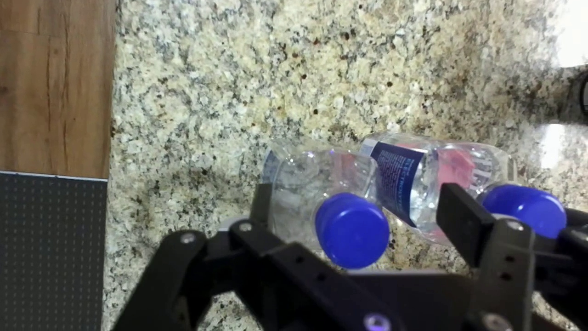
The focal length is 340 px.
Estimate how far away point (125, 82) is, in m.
0.28
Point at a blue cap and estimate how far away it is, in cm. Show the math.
Location: (350, 219)
Edge pixels: (335, 195), (369, 264)
Span in pixels = √((369 - 335)² + (264 - 195)²) = 77 px
Real span ≈ 3.3 cm
Depth = focal length · real span / span in pixels = 340 · 3.3 / 77 = 14.6 cm
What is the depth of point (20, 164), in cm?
106.5
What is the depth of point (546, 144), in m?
0.35
